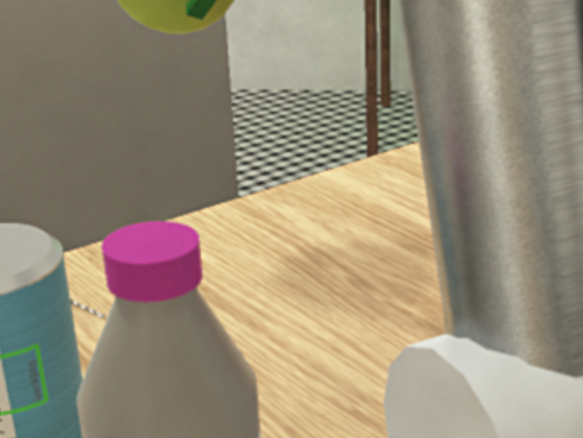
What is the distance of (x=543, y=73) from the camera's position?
336 millimetres

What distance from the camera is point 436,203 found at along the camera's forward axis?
0.362 metres

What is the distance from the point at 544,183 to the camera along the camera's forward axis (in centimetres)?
34.1

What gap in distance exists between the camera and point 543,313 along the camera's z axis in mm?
348

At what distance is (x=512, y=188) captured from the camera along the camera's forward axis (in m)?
0.342

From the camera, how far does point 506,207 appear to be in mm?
343
